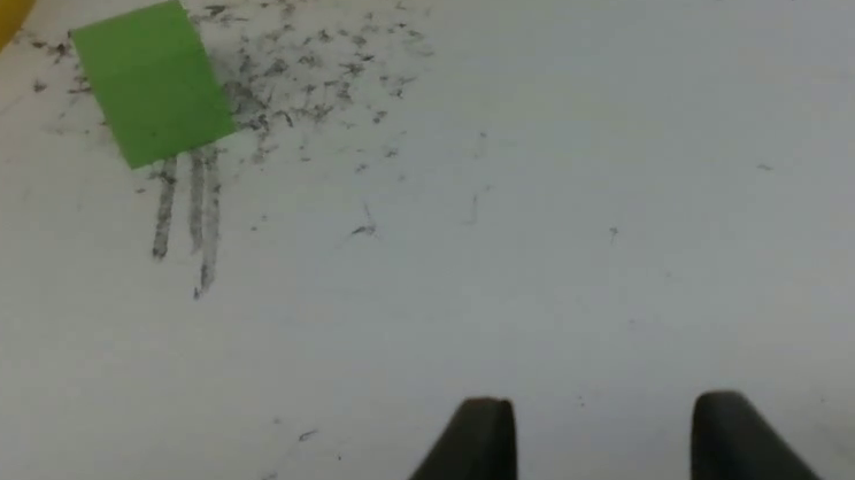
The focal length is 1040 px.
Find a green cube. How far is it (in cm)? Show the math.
Pixel: (145, 60)
Opposite edges: (125, 14), (182, 150)
Size in the image = √((182 − 125)² + (150 − 14)²) = 147 px
Physical size ≈ 4.6 cm
Depth = focal length × physical size ÷ size in the image = 1040 × 4.6 ÷ 147 = 32.5 cm
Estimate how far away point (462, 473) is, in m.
0.096
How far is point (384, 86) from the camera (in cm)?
35.5
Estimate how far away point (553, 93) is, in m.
0.345
